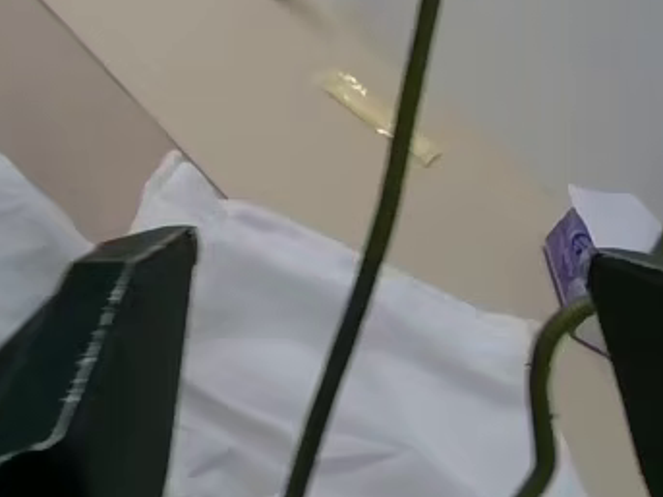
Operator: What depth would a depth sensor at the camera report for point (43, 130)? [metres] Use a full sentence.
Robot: The distance from the camera to point (43, 130) comes out to 0.376 meters.
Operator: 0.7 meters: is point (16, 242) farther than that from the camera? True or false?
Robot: false
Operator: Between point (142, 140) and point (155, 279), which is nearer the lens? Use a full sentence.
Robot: Comparing point (155, 279) with point (142, 140), the nearer to the camera is point (155, 279).
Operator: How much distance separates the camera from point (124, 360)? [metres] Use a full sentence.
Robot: Point (124, 360) has a depth from the camera of 0.070 meters.
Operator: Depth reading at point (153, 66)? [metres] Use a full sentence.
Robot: The distance from the camera to point (153, 66) is 0.493 meters.
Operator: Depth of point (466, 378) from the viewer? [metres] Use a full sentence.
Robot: Point (466, 378) appears at a camera distance of 0.403 meters.
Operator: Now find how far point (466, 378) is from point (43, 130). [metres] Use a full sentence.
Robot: In the real scene, point (43, 130) and point (466, 378) are separated by 0.248 meters, point to point.
